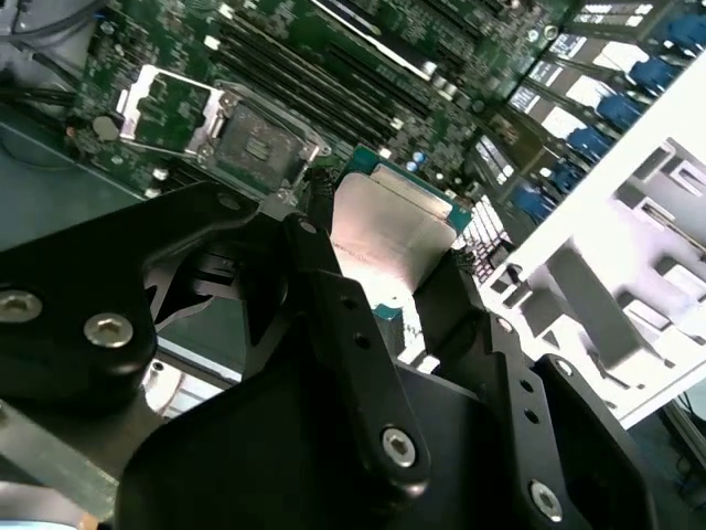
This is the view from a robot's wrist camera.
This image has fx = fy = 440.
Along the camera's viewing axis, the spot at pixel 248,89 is 335 millimetres out.
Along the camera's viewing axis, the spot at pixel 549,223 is 218 millimetres out.
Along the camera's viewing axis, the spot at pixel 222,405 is 65 millimetres out.
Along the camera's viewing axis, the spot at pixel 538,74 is 306 millimetres out.
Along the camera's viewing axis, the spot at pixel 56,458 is 57 millimetres out.
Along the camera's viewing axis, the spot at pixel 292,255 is 97 millimetres out.
